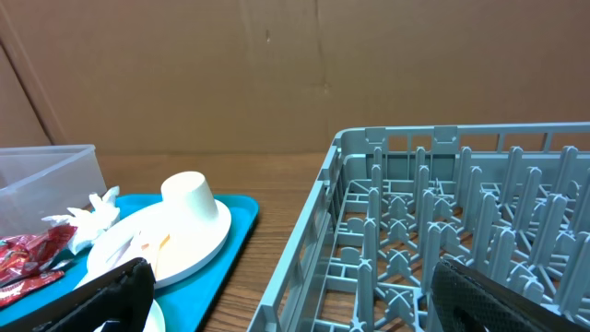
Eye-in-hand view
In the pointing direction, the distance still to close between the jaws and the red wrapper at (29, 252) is 9 inches.
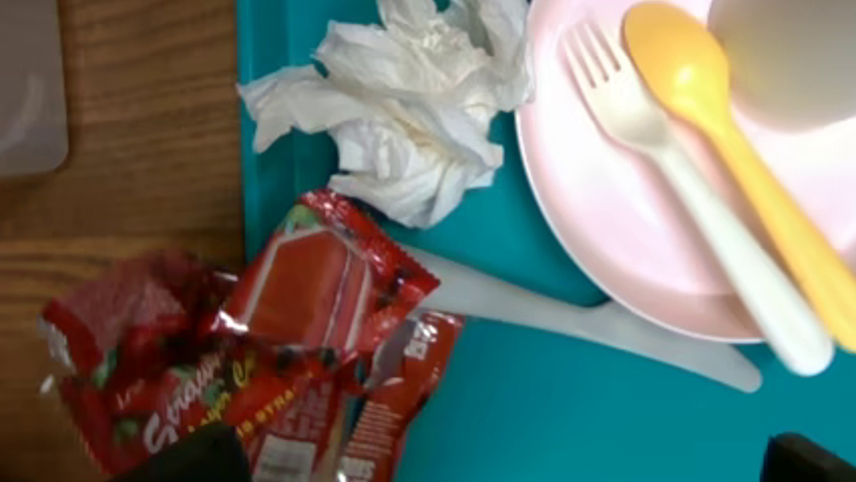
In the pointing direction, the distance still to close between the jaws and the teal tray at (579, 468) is 5 inches.
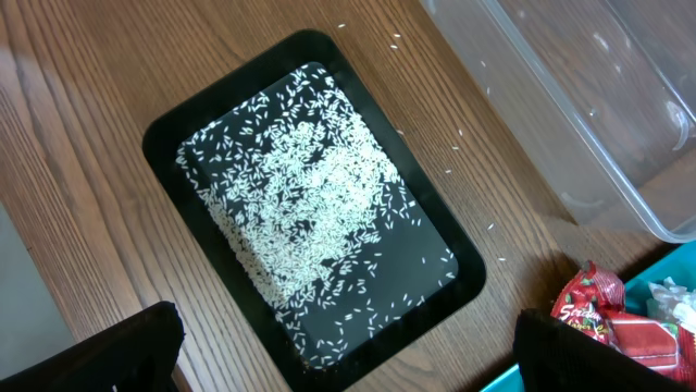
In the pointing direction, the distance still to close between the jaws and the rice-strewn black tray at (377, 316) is 7 inches.
